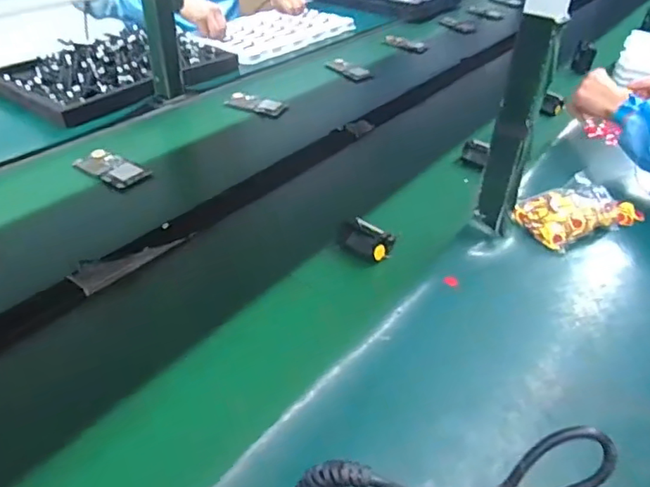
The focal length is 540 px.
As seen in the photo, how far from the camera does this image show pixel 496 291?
700mm

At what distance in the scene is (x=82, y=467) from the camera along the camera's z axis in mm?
506

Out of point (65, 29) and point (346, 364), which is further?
point (65, 29)

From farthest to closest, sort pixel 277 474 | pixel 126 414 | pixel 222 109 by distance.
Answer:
pixel 222 109
pixel 126 414
pixel 277 474

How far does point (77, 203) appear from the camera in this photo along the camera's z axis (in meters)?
0.804

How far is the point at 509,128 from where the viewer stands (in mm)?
683

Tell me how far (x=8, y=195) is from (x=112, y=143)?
0.207 meters

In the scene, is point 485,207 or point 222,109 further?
point 222,109

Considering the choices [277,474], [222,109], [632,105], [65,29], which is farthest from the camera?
[65,29]

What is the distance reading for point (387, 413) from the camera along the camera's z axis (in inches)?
21.30

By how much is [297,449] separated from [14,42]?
3.542 feet

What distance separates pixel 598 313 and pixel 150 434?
555 mm

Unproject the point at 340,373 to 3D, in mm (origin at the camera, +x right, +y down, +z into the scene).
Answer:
(16, 136, 565)

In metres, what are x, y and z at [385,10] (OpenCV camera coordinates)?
(0.182, -0.691, 1.606)

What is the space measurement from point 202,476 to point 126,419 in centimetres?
10.1

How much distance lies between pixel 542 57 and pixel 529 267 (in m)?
0.278

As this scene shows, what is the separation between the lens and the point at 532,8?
0.593m

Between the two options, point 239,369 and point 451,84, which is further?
point 451,84

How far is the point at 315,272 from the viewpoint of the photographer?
2.257ft

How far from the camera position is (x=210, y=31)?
4.332 feet

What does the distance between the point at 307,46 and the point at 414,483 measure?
115.6cm

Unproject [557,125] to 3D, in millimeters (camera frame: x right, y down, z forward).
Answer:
(478, -242, 1096)

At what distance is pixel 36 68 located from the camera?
3.419 ft
